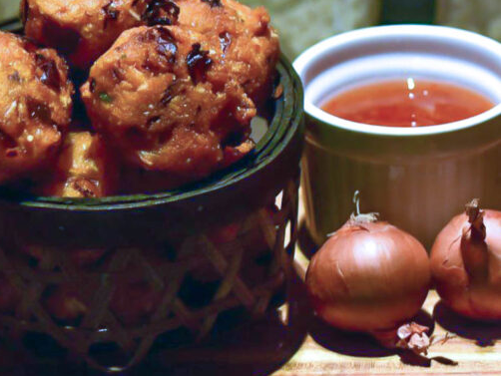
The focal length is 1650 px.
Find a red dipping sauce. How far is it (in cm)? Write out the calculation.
Pixel: (408, 103)
Endpoints: (320, 107), (492, 103)
Apparent span = √((492 - 320)² + (107 - 103)²) = 172 px
Real span ≈ 5.7 cm
Depth = focal length × real span / apparent span = 1650 × 5.7 / 172 = 54.7 cm
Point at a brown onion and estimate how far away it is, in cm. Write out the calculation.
Pixel: (368, 276)
Endpoints: (309, 296), (427, 255)
Apparent span = √((427 - 309)² + (296 - 255)²) = 125 px
Real span ≈ 3.8 cm
Depth = focal length × real span / apparent span = 1650 × 3.8 / 125 = 50.2 cm
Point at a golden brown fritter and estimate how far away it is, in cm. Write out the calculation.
Pixel: (167, 102)
Endpoints: (99, 60), (239, 144)
Apparent span = √((239 - 99)² + (144 - 60)²) = 163 px
Real span ≈ 4.6 cm
Depth = focal length × real span / apparent span = 1650 × 4.6 / 163 = 46.6 cm
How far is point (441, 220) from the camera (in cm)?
53.5
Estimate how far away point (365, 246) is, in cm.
50.4
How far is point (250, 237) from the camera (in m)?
0.50
